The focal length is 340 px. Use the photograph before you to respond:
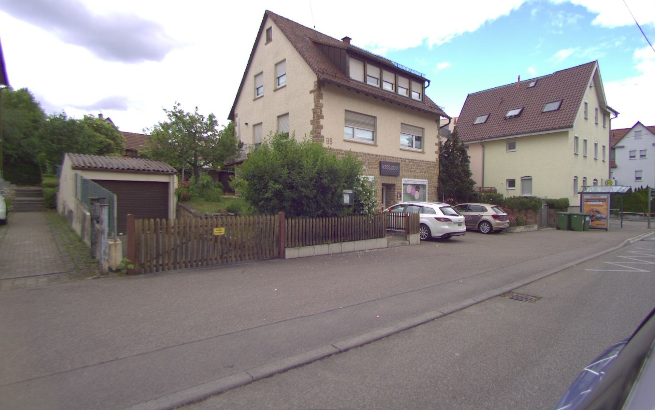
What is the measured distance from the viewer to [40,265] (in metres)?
6.47

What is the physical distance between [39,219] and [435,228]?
1557cm

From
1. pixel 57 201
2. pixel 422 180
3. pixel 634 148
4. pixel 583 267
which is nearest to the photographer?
pixel 583 267

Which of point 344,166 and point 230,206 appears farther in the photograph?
point 230,206

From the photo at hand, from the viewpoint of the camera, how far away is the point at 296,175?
28.6 feet

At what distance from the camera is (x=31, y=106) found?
3779 centimetres

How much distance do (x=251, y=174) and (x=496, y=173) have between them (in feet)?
85.6

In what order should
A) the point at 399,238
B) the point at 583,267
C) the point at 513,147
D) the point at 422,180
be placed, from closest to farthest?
1. the point at 583,267
2. the point at 399,238
3. the point at 422,180
4. the point at 513,147

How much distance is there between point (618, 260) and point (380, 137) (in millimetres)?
11177

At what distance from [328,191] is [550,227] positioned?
711 inches

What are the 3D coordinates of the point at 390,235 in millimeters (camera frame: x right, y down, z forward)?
(2508, 1231, 12664)

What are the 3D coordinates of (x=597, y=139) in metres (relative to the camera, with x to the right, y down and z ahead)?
(22.97, -4.97, 28.35)

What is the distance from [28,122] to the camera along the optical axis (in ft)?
115

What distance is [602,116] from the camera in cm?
2889

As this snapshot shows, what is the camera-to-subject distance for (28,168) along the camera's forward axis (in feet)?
107

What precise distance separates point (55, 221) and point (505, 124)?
30880mm

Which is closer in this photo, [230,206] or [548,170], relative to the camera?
[230,206]

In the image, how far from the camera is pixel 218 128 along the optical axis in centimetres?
1704

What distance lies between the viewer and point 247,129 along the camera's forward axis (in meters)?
20.7

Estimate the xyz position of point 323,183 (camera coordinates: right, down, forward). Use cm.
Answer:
(1, -45, 896)

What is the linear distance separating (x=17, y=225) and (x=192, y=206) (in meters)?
5.69

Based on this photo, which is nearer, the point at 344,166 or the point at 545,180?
the point at 344,166

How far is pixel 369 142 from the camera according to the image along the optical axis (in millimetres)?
17584
